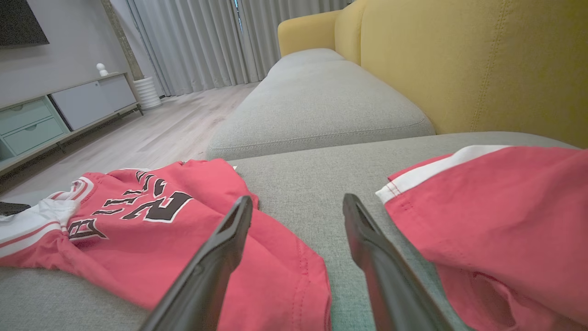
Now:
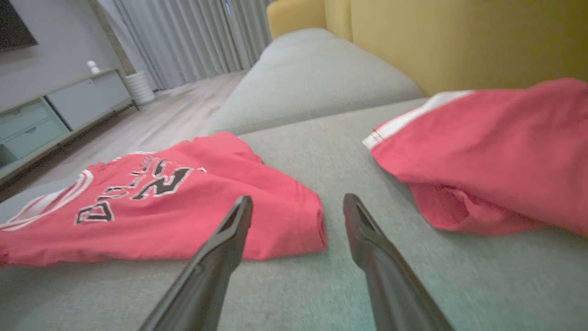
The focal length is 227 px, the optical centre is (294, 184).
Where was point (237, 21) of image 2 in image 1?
[248, 36]
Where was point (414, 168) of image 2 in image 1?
[443, 244]
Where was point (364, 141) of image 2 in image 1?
[378, 192]
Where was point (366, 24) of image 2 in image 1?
[375, 49]
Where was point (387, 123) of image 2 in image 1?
[405, 173]
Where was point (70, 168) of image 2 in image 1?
[66, 169]
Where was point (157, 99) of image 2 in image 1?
[162, 105]
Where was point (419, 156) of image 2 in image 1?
[448, 228]
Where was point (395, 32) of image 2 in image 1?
[406, 61]
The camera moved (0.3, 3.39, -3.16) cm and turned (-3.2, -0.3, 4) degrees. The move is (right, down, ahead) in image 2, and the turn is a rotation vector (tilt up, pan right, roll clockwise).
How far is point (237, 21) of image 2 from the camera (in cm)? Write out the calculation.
Same point in image 1: (248, 36)
Lens distortion: small
With the camera's turn undone = (248, 36) rotated by (3.2, 0.3, -4) degrees = (236, 21)
Disparity in x = 236 - 237 = -1 px, too small to triangulate
Depth ≈ 300.0 cm
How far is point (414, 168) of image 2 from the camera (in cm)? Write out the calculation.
Same point in image 1: (443, 244)
Lens distortion: small
With the camera's turn undone = (443, 244) rotated by (3.2, 0.3, -4) degrees = (446, 220)
Disparity in y = 220 - 168 = 52 px
Pixels from centre = 220 - 184 = 36 px
Depth = (focal length * move down - pixels from centre * move ahead) / disparity = (227 * 3.39 - 36 * (-3.16)) / 52 = (769.53 - (-113.76)) / 52 = 883.29 / 52 = 17.0 cm
